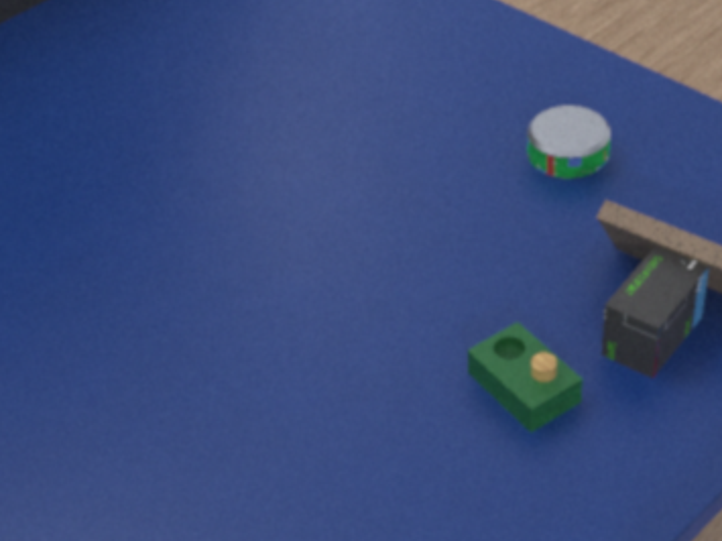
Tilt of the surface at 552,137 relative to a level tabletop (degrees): 1°
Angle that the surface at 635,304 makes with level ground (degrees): 1°
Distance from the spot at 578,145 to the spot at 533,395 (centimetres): 34 centimeters
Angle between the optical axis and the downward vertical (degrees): 48°
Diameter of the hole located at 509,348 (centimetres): 3 centimeters
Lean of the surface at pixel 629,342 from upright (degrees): 0°
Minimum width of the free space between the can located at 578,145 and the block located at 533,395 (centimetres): 24 centimeters
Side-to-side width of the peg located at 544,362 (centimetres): 2 centimeters
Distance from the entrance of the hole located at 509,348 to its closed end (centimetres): 1 centimeter
